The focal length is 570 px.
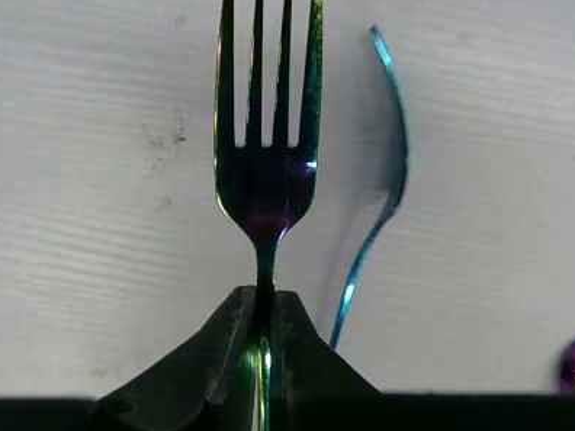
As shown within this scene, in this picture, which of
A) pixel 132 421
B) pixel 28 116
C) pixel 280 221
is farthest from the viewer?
pixel 28 116

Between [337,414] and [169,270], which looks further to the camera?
[169,270]

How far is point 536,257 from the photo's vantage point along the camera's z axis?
208mm

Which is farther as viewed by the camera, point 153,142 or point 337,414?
point 153,142

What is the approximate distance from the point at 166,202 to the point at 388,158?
7.4cm

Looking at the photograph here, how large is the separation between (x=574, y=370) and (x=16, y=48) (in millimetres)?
228

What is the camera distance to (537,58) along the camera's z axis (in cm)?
18.3

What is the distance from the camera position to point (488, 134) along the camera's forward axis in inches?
7.48

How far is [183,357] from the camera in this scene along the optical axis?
0.311 ft

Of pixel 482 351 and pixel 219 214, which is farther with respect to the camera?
pixel 482 351

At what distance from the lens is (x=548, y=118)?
19.0cm

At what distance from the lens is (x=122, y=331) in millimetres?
199

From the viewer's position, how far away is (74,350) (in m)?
0.199

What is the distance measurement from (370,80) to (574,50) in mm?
68

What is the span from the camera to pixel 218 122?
13.2 centimetres

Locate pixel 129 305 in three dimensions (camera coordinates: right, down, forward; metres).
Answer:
(-0.055, 0.031, 0.196)

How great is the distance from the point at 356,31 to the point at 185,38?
51mm

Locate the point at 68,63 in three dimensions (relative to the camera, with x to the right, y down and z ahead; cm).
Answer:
(-6.4, -4.5, 16.8)

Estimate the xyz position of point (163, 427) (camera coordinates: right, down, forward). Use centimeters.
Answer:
(-1.4, 2.3, 6.1)

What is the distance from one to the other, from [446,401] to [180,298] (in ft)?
0.562

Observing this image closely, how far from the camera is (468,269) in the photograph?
0.206 meters

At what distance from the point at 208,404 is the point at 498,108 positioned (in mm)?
147

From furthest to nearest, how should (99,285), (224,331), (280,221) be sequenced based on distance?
(99,285)
(280,221)
(224,331)
